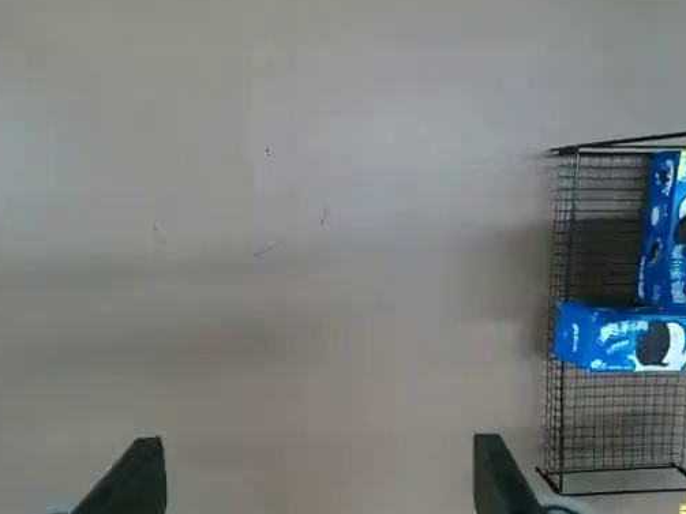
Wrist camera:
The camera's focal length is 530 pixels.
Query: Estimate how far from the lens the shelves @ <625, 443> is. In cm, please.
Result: 64.7 cm
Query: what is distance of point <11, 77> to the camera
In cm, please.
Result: 57.9 cm
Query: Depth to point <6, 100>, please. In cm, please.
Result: 58.2 cm
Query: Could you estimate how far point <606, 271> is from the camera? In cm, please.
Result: 62.1 cm
